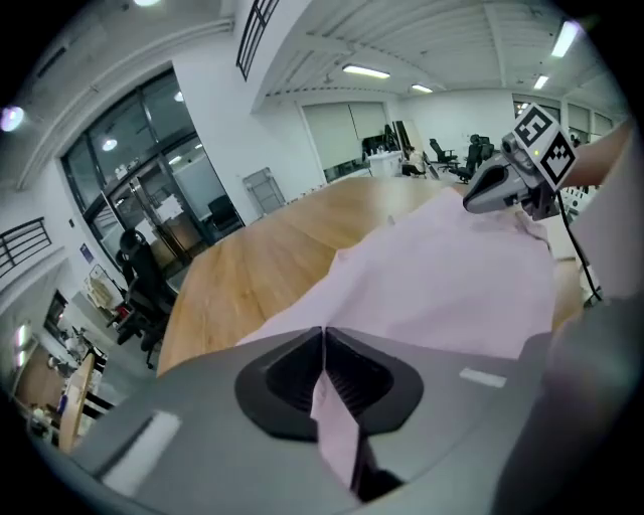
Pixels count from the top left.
How far away from the viewer does point [214, 184] sit?
Answer:
About 113.7 inches.
How far away from the viewer does point [420, 244] sit?
Answer:
About 9.7 inches.
Find the depth of point [232, 198].
Answer:
About 117.0 inches.
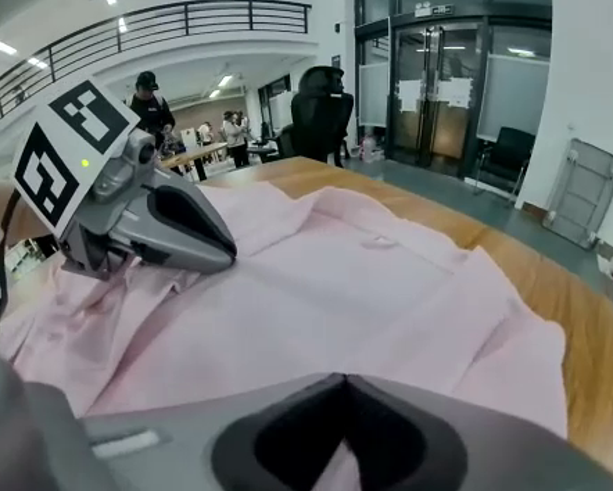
How far away from the viewer does point [330, 158] sit?
Answer:
About 53.8 inches.
How far away from the viewer does point [358, 95] sit?
Answer:
About 158.0 inches.
Find the depth of point [475, 361].
Answer:
About 3.6 inches.
